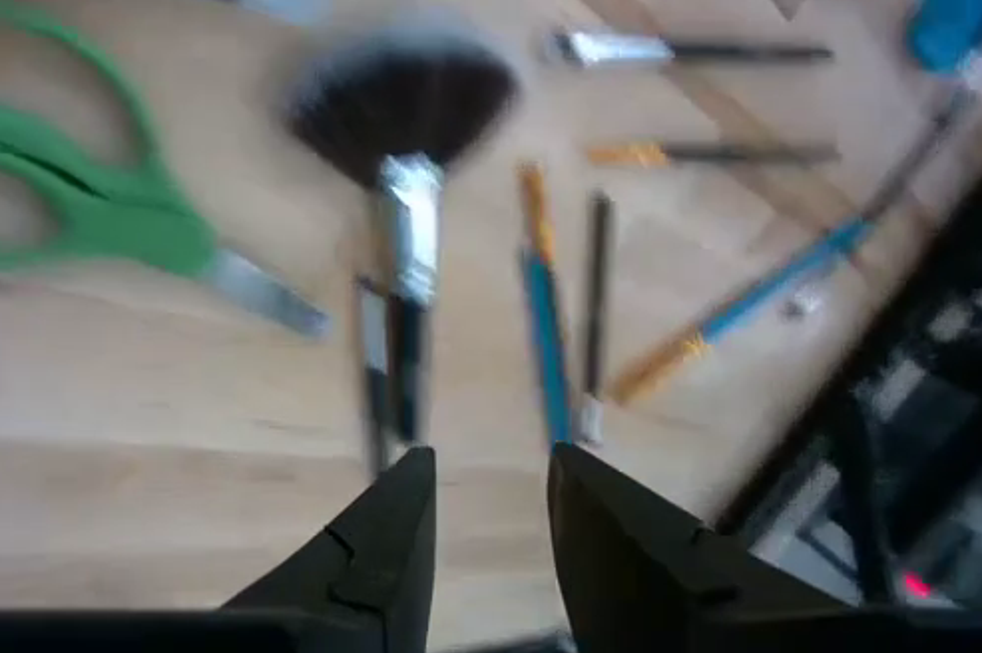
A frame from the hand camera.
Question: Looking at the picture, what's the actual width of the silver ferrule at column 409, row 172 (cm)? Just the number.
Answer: 1.6

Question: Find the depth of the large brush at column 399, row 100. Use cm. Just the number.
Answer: 17.6

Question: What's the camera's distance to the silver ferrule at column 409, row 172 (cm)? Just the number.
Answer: 18.7

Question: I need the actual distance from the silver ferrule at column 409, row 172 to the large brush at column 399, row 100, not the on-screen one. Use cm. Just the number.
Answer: 2.0

